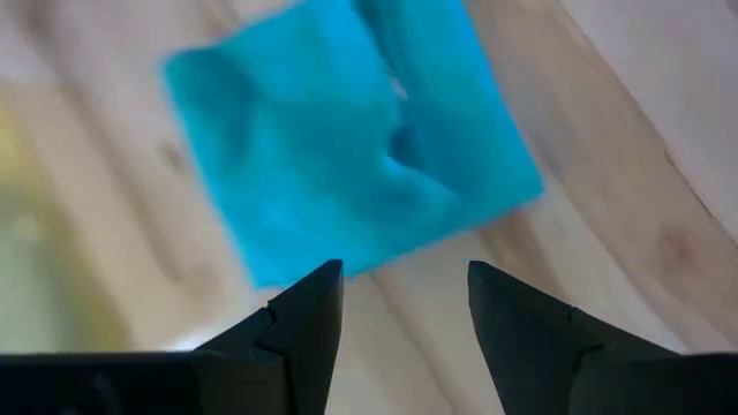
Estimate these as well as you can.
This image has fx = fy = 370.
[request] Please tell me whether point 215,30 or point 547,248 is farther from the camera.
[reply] point 215,30
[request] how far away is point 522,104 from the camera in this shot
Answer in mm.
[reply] 169
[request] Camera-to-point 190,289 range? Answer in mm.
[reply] 231
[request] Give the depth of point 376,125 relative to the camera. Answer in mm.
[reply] 172
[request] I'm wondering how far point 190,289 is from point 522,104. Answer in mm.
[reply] 215
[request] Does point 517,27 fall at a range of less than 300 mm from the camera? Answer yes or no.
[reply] yes
